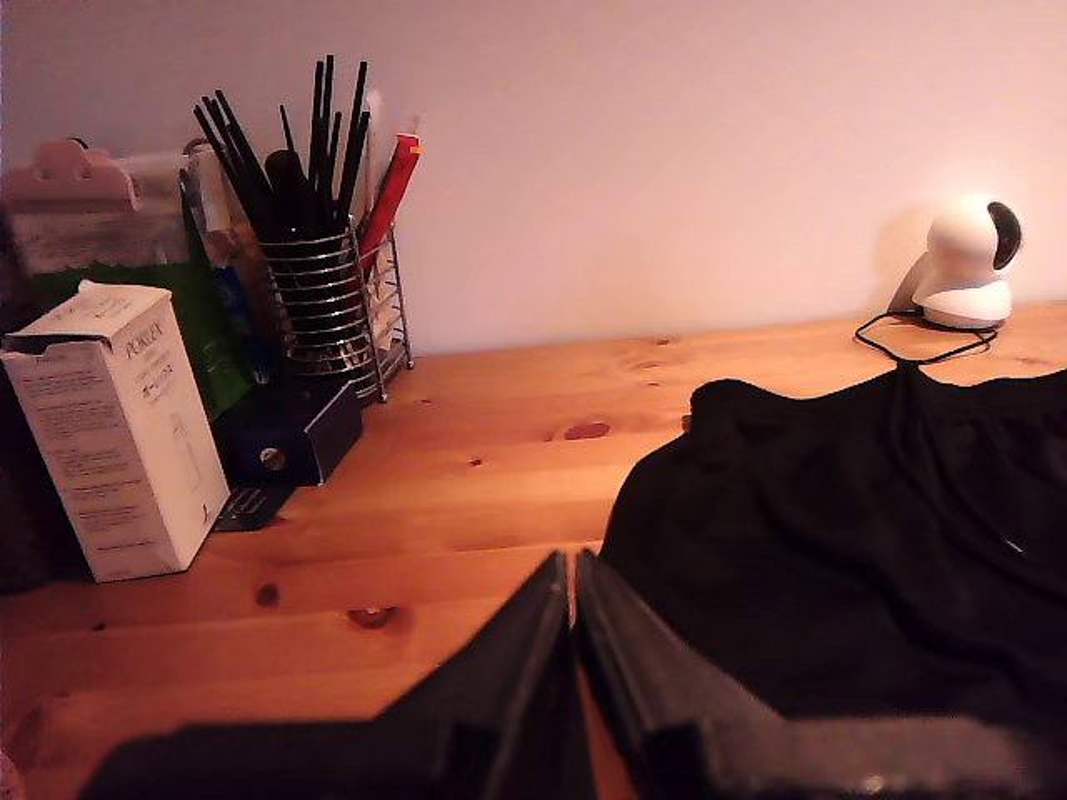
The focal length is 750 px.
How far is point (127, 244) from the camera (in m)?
0.546
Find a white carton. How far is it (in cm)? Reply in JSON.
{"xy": [117, 434], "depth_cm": 41.7}
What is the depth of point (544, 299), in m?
0.775
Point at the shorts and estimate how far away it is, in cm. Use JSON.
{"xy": [867, 534], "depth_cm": 40.9}
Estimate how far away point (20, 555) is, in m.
0.437
